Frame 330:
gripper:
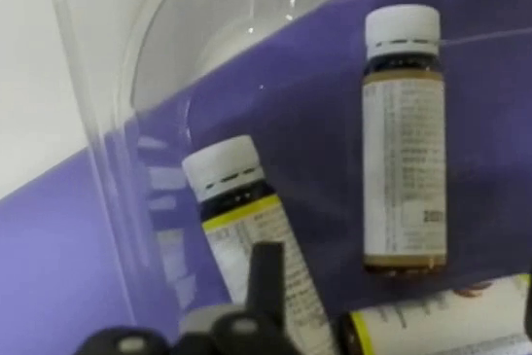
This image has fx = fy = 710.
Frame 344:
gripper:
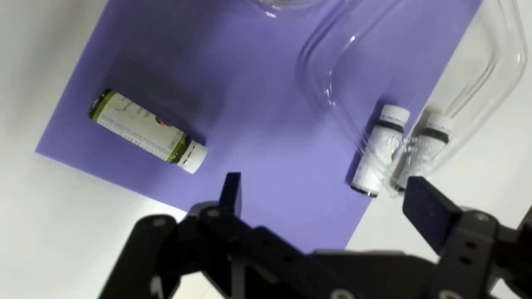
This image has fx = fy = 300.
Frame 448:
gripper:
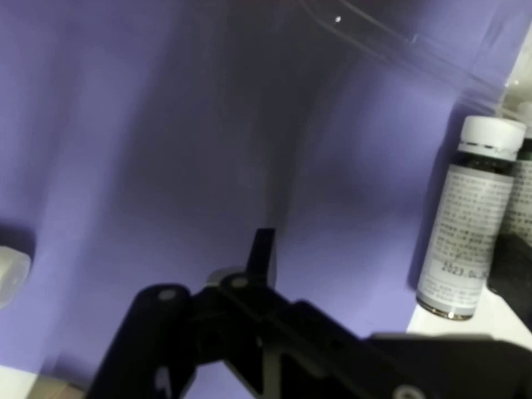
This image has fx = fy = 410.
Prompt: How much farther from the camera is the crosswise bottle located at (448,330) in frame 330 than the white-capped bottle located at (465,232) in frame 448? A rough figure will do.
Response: 4 centimeters.

